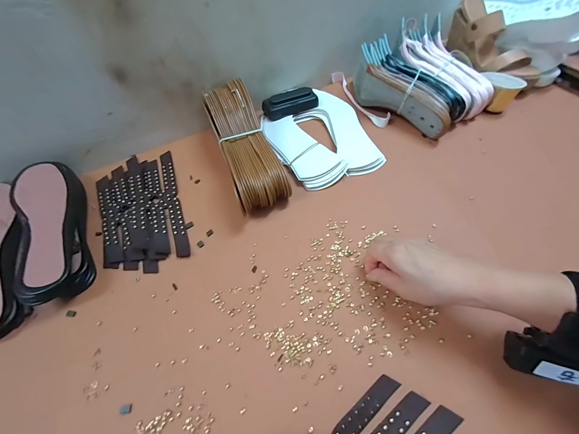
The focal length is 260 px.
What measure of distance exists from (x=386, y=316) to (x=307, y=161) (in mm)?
261

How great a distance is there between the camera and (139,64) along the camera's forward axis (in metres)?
0.40

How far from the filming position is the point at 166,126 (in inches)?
18.87

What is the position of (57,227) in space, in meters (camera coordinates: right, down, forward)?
(-0.291, 0.013, 0.331)

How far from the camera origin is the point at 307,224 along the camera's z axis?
39.2cm

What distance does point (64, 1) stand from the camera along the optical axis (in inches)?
12.31

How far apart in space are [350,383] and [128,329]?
0.850ft

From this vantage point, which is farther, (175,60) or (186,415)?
(175,60)

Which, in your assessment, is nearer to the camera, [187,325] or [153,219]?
[187,325]

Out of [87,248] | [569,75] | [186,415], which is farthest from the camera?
[569,75]

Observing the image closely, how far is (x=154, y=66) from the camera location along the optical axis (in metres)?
0.41

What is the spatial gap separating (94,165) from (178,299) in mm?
285

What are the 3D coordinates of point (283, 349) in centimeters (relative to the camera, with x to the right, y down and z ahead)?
(-0.7, 14.9, 29.7)

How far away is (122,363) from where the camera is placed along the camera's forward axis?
0.955 ft

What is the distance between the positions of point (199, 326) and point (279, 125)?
14.43 inches

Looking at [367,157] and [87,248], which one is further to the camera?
[367,157]

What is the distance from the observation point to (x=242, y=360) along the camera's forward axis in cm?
29.3

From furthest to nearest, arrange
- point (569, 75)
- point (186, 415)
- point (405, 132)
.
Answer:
point (569, 75) > point (405, 132) > point (186, 415)

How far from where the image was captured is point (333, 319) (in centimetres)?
31.4

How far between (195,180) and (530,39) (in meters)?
0.70

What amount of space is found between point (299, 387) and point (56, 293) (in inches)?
11.63

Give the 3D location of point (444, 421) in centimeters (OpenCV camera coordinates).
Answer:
(14.9, 19.6, 25.3)

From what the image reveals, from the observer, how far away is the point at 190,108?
18.87 inches
